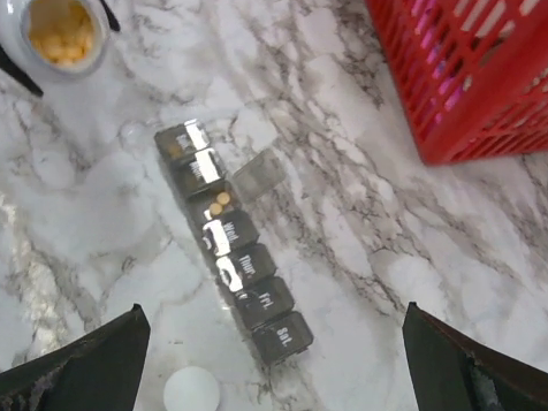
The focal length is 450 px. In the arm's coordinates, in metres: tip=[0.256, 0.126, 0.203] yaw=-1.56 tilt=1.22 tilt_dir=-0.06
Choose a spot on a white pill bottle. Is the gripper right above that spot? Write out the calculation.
White pill bottle: pixel (16, 8)
Spot straight below the gripper: (234, 377)
Error right in the image ≈ -0.106 m
Error up in the image ≈ 0.132 m
Image right, in the arm's axes = (cos(yaw), sin(yaw)) = (cos(-1.56), sin(-1.56)) = (0.011, -1.000)
Image up, in the arm's axes = (-sin(yaw), cos(yaw)) = (1.000, 0.011)
Move = error right · image right + error up · image up = -0.106 · (0.011, -1.000) + 0.132 · (1.000, 0.011) = (0.131, 0.107) m
Target = tip + move = (0.256, 0.126) + (0.131, 0.107) = (0.387, 0.233) m
Distance to move = √(0.131² + 0.107²) = 0.169 m
Lined up (within 0.02 m)? 0.169 ≥ 0.02, so no
